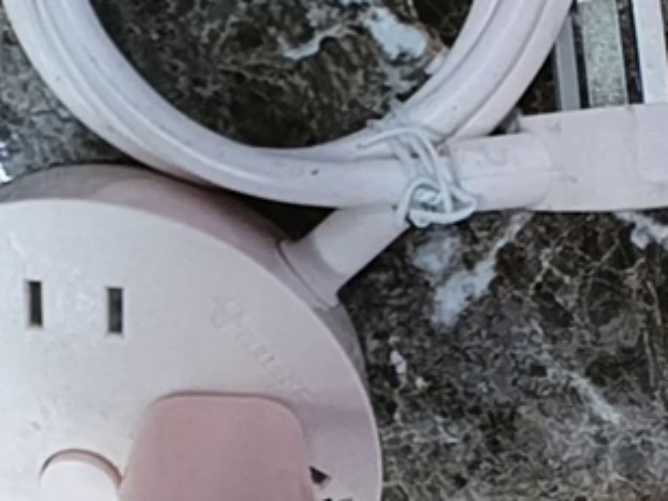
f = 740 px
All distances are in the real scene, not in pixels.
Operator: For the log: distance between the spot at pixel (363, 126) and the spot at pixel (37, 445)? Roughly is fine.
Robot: ~8 cm
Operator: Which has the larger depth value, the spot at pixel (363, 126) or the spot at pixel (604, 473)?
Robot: the spot at pixel (604, 473)
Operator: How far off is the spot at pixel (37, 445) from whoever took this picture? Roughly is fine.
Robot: ~11 cm
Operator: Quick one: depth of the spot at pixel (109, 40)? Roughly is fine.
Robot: ~12 cm
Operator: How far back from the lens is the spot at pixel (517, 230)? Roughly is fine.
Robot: ~14 cm
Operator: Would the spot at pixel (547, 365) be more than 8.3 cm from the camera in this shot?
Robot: yes
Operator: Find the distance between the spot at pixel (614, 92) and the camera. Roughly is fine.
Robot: ~12 cm
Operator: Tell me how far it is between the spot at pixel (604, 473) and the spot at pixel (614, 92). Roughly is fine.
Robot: ~8 cm
